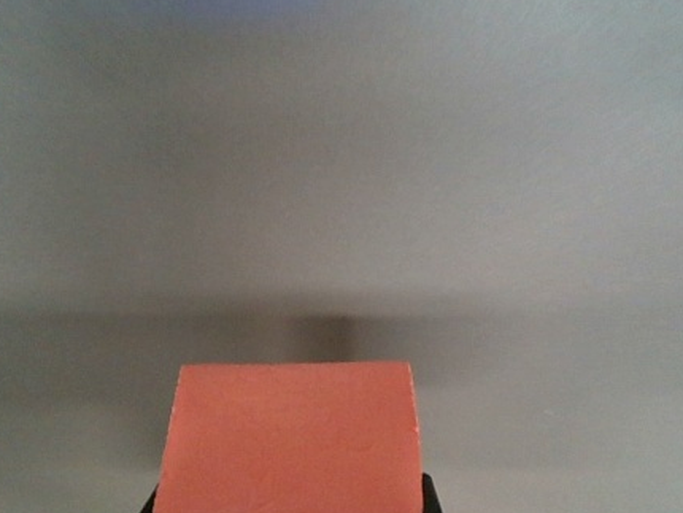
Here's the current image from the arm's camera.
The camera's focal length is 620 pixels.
[request] camera to the block at (289,509) distance pls
A: 55 millimeters B: 120 millimeters C: 25 millimeters D: 260 millimeters
[reply] B
[request] depth of the surface at (154,431)
A: 125 millimeters B: 208 millimeters
[reply] B
[request] What's the distance to the surface at (443,426) from the camera position?
A: 211 millimeters B: 145 millimeters
[reply] A
[request] Distance of the surface at (326,100) from the lens?
A: 89 millimeters B: 158 millimeters
[reply] B
[request] Range to the surface at (669,118)?
A: 65 millimeters B: 163 millimeters C: 103 millimeters
[reply] B
[request] Check whether the distance from the camera to the surface at (434,13) is below 210 millimeters.
A: Yes B: No
[reply] A
[request] Order the surface at (451,137) and the surface at (590,399) by distance to the camera: which is closest?
A: the surface at (590,399) B: the surface at (451,137)
[reply] B
[request] how far is the surface at (451,137) from the block at (289,509) in real life
A: 12 millimeters B: 50 millimeters C: 101 millimeters D: 25 millimeters
[reply] C
